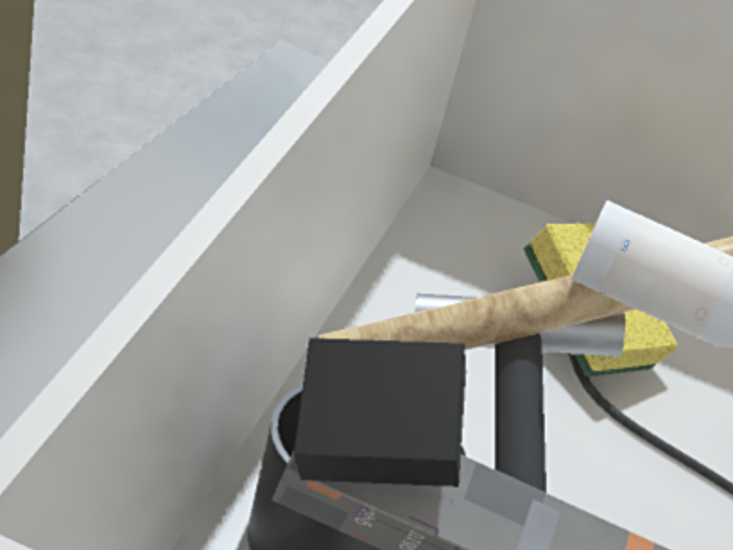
Looking at this photo, what's the depth of pixel (362,466), in inches? Answer in a sentence.
Answer: In this image, the depth of pixel (362,466) is roughly 24.9 in.
Please report the distance between the lens and pixel (246,511). Give it in inches. Answer in a sentence.
Answer: Pixel (246,511) sits 30.7 in from the camera.
Find the distance between the bottle at (690,285) and pixel (633,56). Give it in inches. Answer in a sentence.
Answer: The 3D distance between the bottle at (690,285) and pixel (633,56) comes to 10.7 in.
